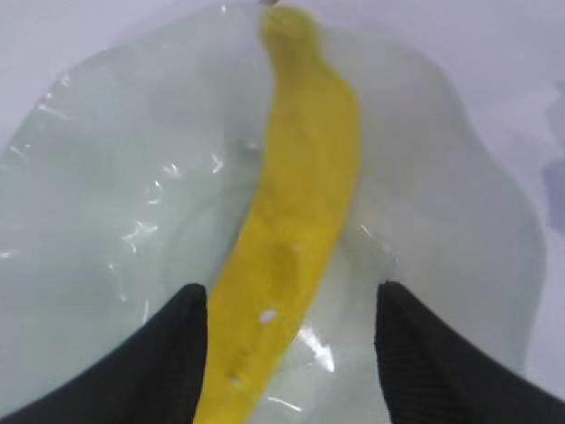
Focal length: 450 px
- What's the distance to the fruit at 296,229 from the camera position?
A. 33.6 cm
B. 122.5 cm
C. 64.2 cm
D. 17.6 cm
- D
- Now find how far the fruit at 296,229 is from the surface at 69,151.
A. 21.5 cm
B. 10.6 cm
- B
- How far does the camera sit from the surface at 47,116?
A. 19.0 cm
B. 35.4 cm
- A
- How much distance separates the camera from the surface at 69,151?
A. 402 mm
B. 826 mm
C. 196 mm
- C
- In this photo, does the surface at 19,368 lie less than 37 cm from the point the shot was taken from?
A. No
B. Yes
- B
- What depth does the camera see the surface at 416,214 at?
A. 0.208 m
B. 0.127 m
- A
